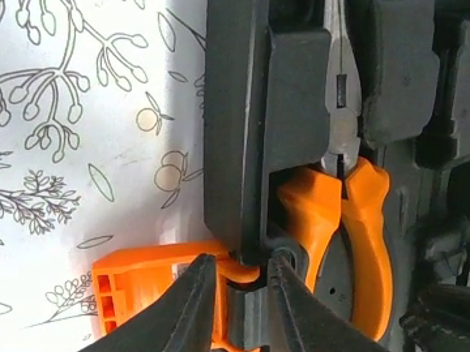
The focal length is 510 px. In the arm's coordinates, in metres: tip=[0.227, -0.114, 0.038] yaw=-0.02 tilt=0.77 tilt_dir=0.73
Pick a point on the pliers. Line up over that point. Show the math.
Pliers: at (346, 219)
Spot straight below the gripper: (238, 264)
Error right in the image ≈ 0.050 m
Error up in the image ≈ -0.001 m
Image right, in the arm's axes = (cos(yaw), sin(yaw)) = (cos(-0.02), sin(-0.02)) = (1.000, -0.020)
Image up, in the arm's axes = (-sin(yaw), cos(yaw)) = (0.020, 1.000)
Move = error right * image right + error up * image up = 0.050 * (1.000, -0.020) + (-0.001) * (0.020, 1.000) = (0.050, -0.002) m
New position = tip + move = (0.227, -0.114) + (0.050, -0.002) = (0.277, -0.116) m
Distance to move = sqrt(0.050^2 + (-0.002)^2) = 0.050 m
Lined up before moving (within 0.02 m)? 0.050 >= 0.02, so no
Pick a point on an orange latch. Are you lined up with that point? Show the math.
Orange latch: at (137, 291)
Spot straight below the gripper: (238, 264)
Error right in the image ≈ -0.025 m
Error up in the image ≈ -0.010 m
Image right, in the arm's axes = (cos(yaw), sin(yaw)) = (cos(-0.02), sin(-0.02)) = (1.000, -0.020)
Image up, in the arm's axes = (-sin(yaw), cos(yaw)) = (0.020, 1.000)
Move = error right * image right + error up * image up = -0.025 * (1.000, -0.020) + (-0.010) * (0.020, 1.000) = (-0.025, -0.009) m
New position = tip + move = (0.227, -0.114) + (-0.025, -0.009) = (0.202, -0.123) m
Distance to move = sqrt((-0.025)^2 + (-0.009)^2) = 0.027 m
Lined up (within 0.02 m)? 0.027 >= 0.02, so no
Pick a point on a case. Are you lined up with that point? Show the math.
Case: at (457, 76)
Spot straight below the gripper: (238, 264)
Error right in the image ≈ 0.097 m
Error up in the image ≈ 0.046 m
Image right, in the arm's axes = (cos(yaw), sin(yaw)) = (cos(-0.02), sin(-0.02)) = (1.000, -0.020)
Image up, in the arm's axes = (-sin(yaw), cos(yaw)) = (0.020, 1.000)
Move = error right * image right + error up * image up = 0.097 * (1.000, -0.020) + 0.046 * (0.020, 1.000) = (0.098, 0.044) m
New position = tip + move = (0.227, -0.114) + (0.098, 0.044) = (0.325, -0.070) m
Distance to move = sqrt(0.098^2 + 0.044^2) = 0.107 m
Lined up (within 0.02 m)? 0.107 >= 0.02, so no
